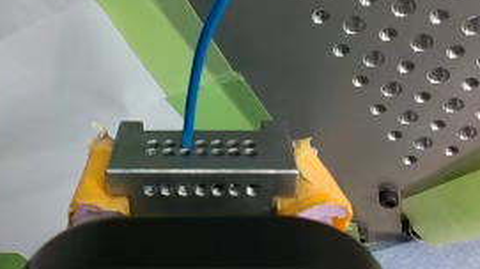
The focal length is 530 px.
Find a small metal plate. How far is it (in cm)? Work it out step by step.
Pixel: (204, 163)
Opposite edges: (108, 169), (296, 169)
Span in the image = 296 - 108 = 188 px
True span ~ 3.9 cm
Depth = focal length * true span / span in the image = 530 * 3.9 / 188 = 11.0 cm
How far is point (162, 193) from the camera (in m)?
0.11
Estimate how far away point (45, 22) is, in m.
0.26
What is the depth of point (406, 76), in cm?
23.5
